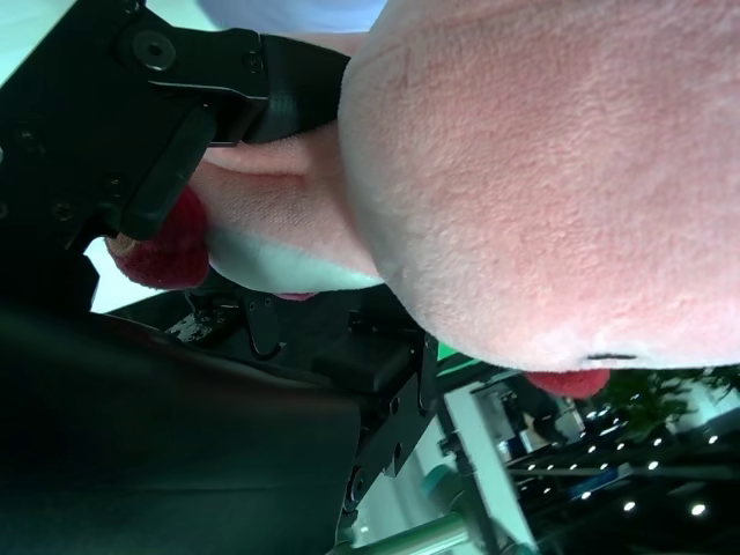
Q1. What depth would a depth sensor at the camera report for the point at (x=209, y=205) in centimeters? Just the number.
A1. 8.7

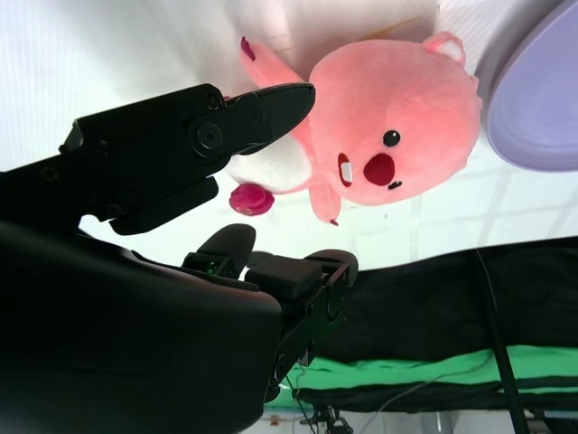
Q2. What depth would a depth sensor at the camera report for the point at (x=135, y=133) in centimeters? Just the number.
A2. 7.6

